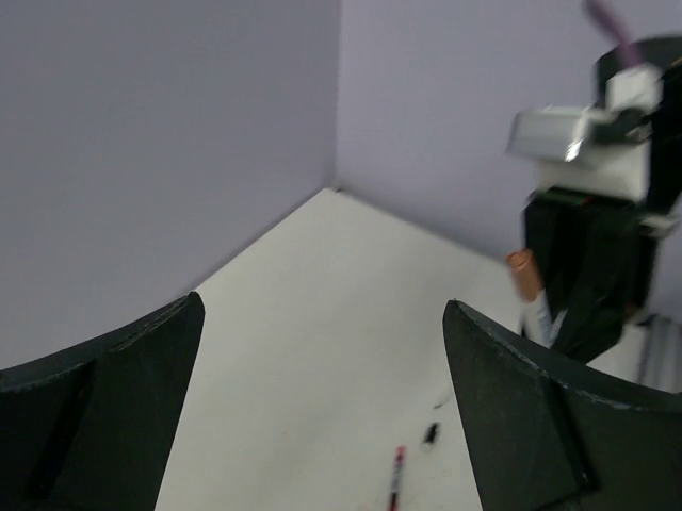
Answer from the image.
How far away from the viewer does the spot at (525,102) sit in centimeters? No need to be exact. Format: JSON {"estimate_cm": 68}
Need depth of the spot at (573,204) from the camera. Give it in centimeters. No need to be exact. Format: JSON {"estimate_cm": 24}
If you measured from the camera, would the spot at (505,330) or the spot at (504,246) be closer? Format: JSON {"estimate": "spot at (505,330)"}
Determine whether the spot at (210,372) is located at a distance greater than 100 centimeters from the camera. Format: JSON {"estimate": false}
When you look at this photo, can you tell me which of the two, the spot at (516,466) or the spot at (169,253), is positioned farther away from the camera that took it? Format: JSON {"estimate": "spot at (169,253)"}
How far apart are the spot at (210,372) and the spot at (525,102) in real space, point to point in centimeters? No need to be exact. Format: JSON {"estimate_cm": 67}
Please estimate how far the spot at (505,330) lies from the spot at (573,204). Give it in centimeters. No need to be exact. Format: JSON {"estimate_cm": 17}
